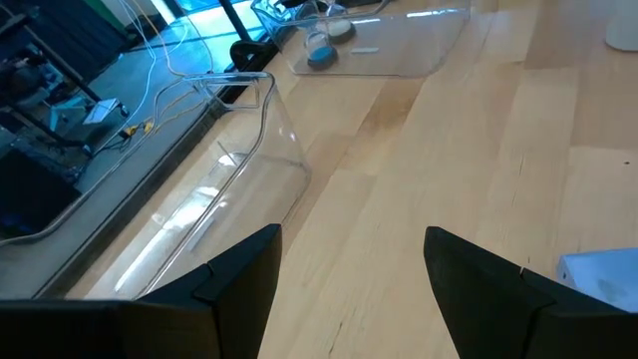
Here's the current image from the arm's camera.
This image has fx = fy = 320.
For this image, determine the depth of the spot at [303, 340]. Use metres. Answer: 0.229
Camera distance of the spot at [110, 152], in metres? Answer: 2.770
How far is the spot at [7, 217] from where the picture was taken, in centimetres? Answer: 221.7
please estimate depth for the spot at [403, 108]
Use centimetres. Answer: 35.2
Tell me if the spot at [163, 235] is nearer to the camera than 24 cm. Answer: nope
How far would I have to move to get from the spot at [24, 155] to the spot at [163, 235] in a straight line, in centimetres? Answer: 268.8
